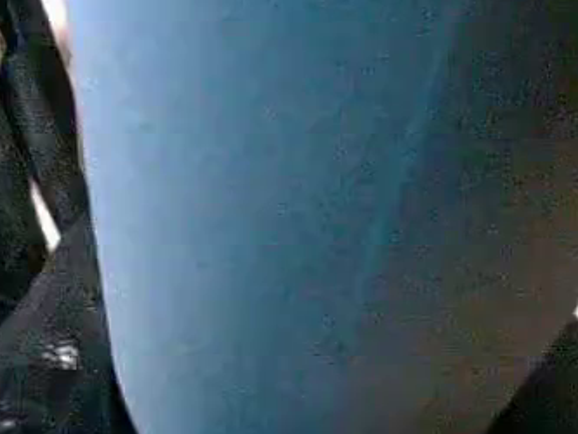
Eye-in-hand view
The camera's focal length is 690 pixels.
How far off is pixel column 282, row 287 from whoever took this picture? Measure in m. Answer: It's 0.052 meters away.
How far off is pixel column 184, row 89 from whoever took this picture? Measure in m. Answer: It's 0.045 meters away.
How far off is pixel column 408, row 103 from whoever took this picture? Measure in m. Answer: It's 0.042 meters away.
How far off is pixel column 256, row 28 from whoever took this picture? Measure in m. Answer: It's 0.041 meters away.
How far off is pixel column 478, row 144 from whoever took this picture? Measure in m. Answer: It's 0.044 meters away.
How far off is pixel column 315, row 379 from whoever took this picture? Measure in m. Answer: It's 0.058 meters away.
